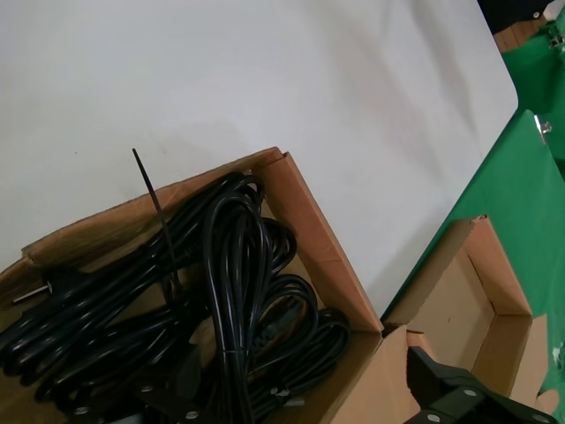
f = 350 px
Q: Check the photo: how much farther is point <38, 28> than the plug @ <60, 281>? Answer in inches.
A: Looks like 1.7 inches.
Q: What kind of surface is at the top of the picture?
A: A smooth white tabletop.
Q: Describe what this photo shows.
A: A cardboard box full of coiled black cables sits by a white tabletop, with an empty cardboard box and a green surface to the right.
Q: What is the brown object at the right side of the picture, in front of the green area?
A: It is an open, empty cardboard box.
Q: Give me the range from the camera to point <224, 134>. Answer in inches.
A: Point <224, 134> sits about 12.0 inches away.
